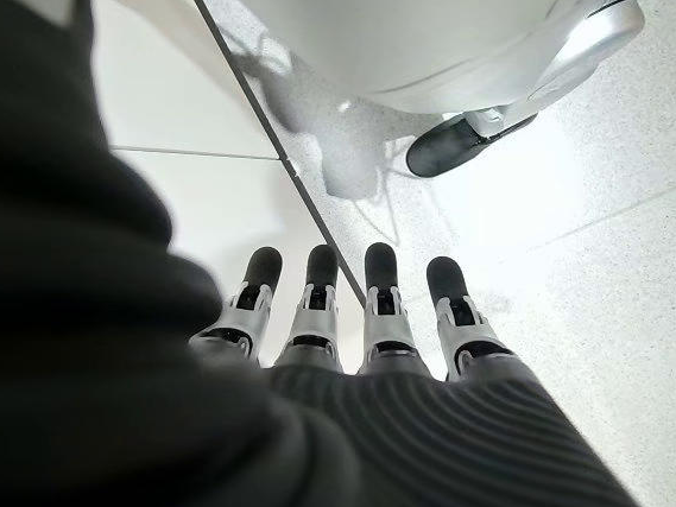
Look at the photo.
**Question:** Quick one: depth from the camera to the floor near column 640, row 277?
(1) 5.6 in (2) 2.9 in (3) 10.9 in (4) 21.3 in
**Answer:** 4

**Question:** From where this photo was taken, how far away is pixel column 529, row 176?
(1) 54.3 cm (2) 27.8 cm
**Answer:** 1

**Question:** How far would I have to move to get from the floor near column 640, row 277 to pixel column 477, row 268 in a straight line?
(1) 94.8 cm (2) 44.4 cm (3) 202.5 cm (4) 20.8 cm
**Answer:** 4

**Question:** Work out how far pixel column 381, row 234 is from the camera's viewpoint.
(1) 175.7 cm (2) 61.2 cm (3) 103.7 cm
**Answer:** 2

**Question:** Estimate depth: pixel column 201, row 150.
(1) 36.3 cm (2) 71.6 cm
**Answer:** 1

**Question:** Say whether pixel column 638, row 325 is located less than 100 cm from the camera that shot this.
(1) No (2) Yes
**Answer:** 2

